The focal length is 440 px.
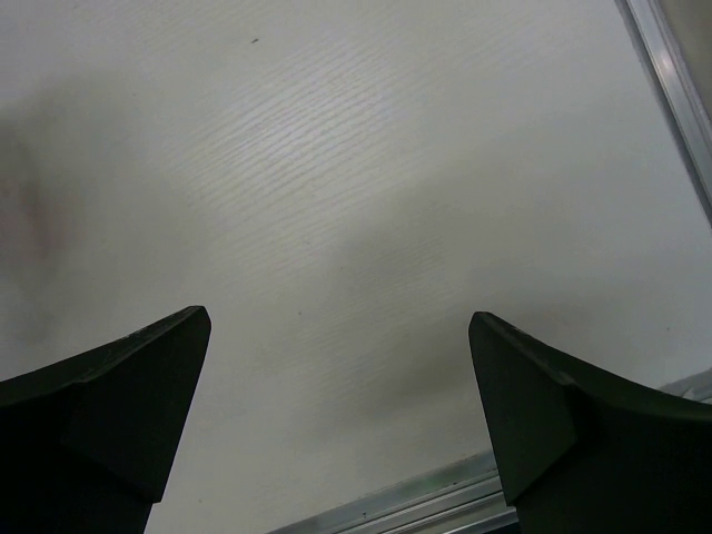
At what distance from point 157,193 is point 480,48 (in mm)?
221

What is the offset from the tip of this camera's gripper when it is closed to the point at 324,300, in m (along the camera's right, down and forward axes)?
(-0.014, 0.001, 0.134)

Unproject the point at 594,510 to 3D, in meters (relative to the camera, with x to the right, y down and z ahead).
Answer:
(0.041, 0.040, 0.074)

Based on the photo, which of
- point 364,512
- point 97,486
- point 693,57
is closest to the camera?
point 97,486

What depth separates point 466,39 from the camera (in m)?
0.252

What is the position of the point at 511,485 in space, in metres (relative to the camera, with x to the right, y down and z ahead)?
(0.040, 0.054, 0.111)

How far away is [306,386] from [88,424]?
0.214m

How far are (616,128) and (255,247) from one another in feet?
0.751

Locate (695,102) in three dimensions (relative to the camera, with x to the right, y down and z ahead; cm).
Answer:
(19.9, -10.0, 25.3)

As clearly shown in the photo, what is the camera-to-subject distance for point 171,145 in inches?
11.07

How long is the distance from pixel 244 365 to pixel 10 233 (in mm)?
191

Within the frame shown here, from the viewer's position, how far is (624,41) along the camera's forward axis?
0.242 meters

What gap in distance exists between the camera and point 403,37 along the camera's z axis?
0.255 meters

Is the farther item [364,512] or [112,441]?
[364,512]

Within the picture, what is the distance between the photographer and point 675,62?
0.828 ft

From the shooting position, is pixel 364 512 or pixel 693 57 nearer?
pixel 693 57

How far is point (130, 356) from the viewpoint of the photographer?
0.331 feet

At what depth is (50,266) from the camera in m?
0.304

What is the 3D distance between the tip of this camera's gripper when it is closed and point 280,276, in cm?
14.3

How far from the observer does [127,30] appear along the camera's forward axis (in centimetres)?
27.4

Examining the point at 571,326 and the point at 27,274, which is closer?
the point at 571,326

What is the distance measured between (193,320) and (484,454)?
228 mm

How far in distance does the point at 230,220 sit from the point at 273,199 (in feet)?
0.104

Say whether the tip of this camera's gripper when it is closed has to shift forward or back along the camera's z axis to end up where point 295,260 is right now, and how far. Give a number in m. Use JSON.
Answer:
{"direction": "forward", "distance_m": 0.133}

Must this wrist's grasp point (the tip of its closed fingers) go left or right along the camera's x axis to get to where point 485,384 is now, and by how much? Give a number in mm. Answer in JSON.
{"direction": "right", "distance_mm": 46}

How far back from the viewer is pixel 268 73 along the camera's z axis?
267mm

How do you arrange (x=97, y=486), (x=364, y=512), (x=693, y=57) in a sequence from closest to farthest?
(x=97, y=486), (x=693, y=57), (x=364, y=512)
